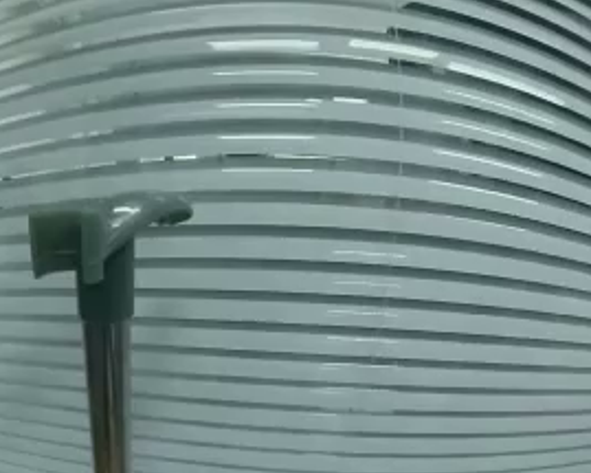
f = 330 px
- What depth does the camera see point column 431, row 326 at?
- 24.9 centimetres.
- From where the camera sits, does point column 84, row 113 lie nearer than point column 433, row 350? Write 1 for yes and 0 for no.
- 1
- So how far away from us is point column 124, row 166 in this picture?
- 20.6 centimetres.
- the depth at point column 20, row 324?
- 19.5 centimetres.
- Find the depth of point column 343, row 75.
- 22.9 centimetres.
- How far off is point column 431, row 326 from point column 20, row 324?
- 31.6 centimetres.
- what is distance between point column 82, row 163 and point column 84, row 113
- 3.5 centimetres.
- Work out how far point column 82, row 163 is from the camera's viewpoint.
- 20.1 centimetres.
